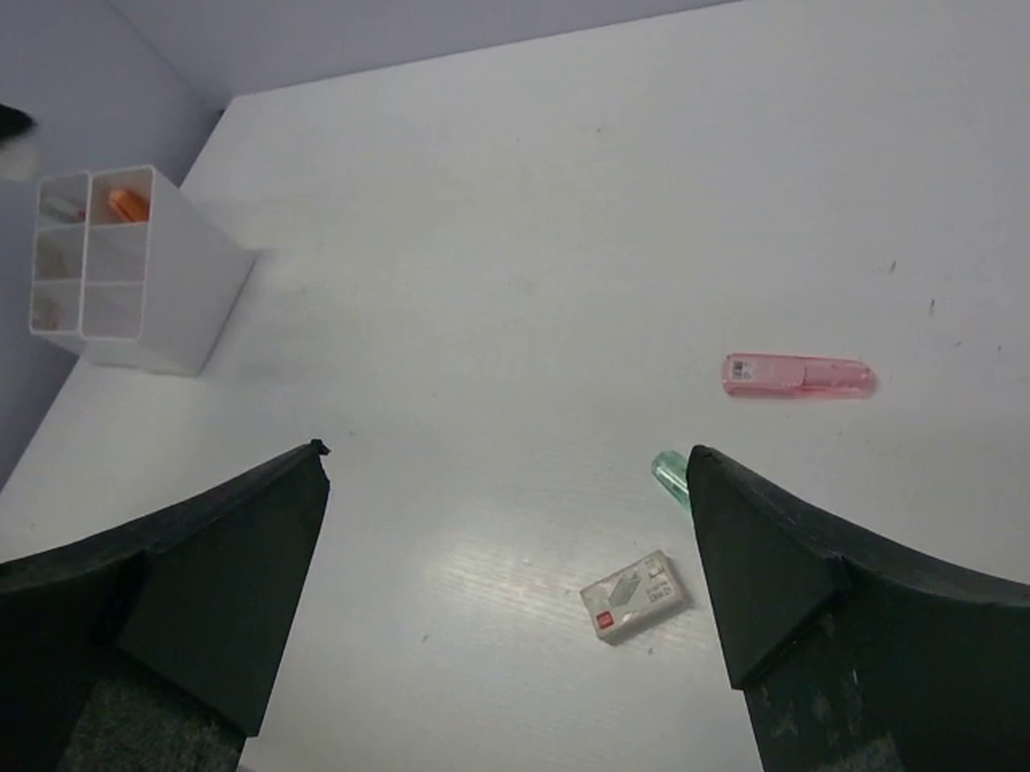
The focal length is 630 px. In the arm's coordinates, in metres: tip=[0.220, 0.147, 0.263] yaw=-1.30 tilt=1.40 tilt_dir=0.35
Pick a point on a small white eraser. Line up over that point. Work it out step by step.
Small white eraser: pixel (636, 597)
Going straight down, the gripper lands at: (698, 619)
Gap right in the picture ≈ -0.031 m
Gap up in the picture ≈ 0.012 m
Picture right, in the arm's axes = (cos(yaw), sin(yaw)) = (cos(-1.30), sin(-1.30)) = (0.267, -0.964)
Picture up, in the arm's axes = (-sin(yaw), cos(yaw)) = (0.964, 0.267)
Move = gap right × picture right + gap up × picture up = -0.031 × (0.267, -0.964) + 0.012 × (0.964, 0.267) = (0.003, 0.033) m
Target = tip + move = (0.220, 0.147) + (0.003, 0.033) = (0.223, 0.180) m
Length of the move = √(0.003² + 0.033²) = 0.033 m
Already lined up (within 0.02 m)? 0.033 ≥ 0.02, so no
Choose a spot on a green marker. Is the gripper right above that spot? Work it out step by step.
Green marker: pixel (671, 470)
Going straight down, the gripper lands at: (698, 619)
Gap right in the picture ≈ -0.004 m
Gap up in the picture ≈ 0.085 m
Picture right, in the arm's axes = (cos(yaw), sin(yaw)) = (cos(-1.30), sin(-1.30)) = (0.267, -0.964)
Picture up, in the arm's axes = (-sin(yaw), cos(yaw)) = (0.964, 0.267)
Move = gap right × picture right + gap up × picture up = -0.004 × (0.267, -0.964) + 0.085 × (0.964, 0.267) = (0.081, 0.027) m
Target = tip + move = (0.220, 0.147) + (0.081, 0.027) = (0.301, 0.174) m
Length of the move = √(0.081² + 0.027²) = 0.085 m
Lined up (within 0.02 m)? 0.085 ≥ 0.02, so no
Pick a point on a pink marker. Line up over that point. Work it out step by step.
Pink marker: pixel (797, 375)
Going straight down, the gripper lands at: (698, 619)
Gap right in the picture ≈ 0.076 m
Gap up in the picture ≈ 0.133 m
Picture right, in the arm's axes = (cos(yaw), sin(yaw)) = (cos(-1.30), sin(-1.30)) = (0.267, -0.964)
Picture up, in the arm's axes = (-sin(yaw), cos(yaw)) = (0.964, 0.267)
Move = gap right × picture right + gap up × picture up = 0.076 × (0.267, -0.964) + 0.133 × (0.964, 0.267) = (0.149, -0.038) m
Target = tip + move = (0.220, 0.147) + (0.149, -0.038) = (0.369, 0.109) m
Length of the move = √(0.149² + (-0.038)²) = 0.154 m
Already lined up (within 0.02 m)? 0.154 ≥ 0.02, so no
